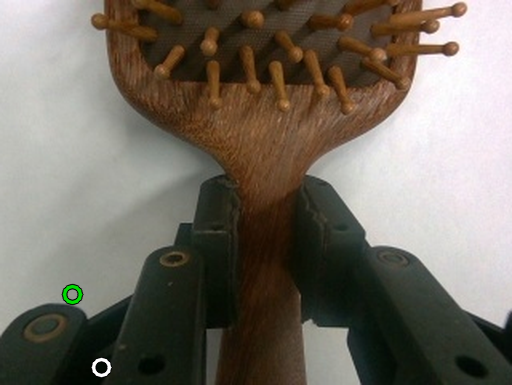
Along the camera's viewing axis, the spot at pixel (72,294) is 11 centimetres out.
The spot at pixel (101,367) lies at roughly 6 centimetres from the camera.
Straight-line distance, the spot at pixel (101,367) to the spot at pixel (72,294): 6 centimetres.
